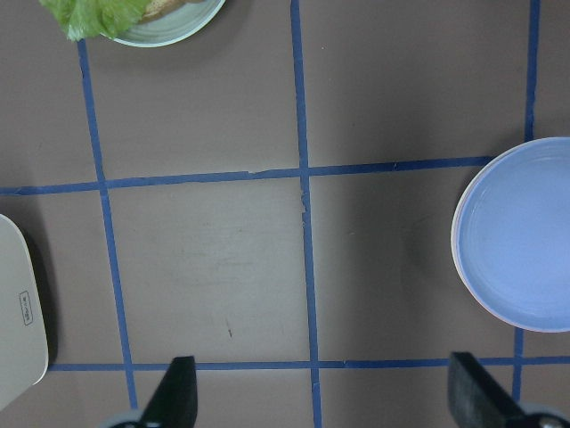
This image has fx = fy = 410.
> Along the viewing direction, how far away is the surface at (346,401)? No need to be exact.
It's 52 centimetres away.
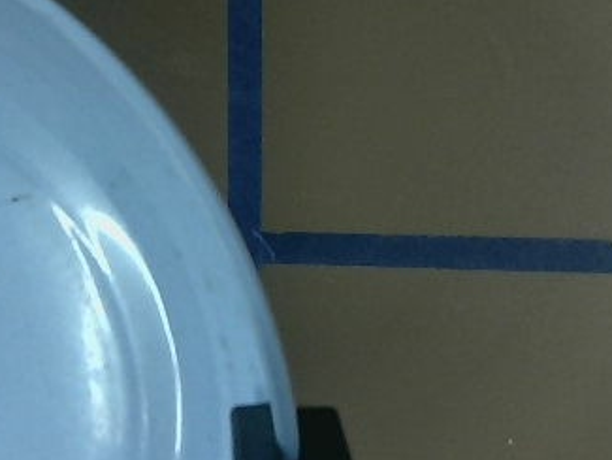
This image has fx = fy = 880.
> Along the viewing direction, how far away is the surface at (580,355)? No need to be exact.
It's 27 centimetres away.
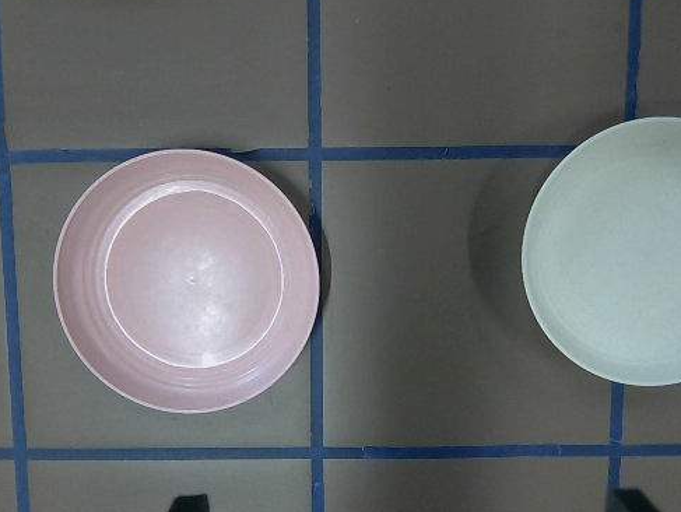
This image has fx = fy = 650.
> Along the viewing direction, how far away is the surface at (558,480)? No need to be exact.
It's 53 centimetres away.
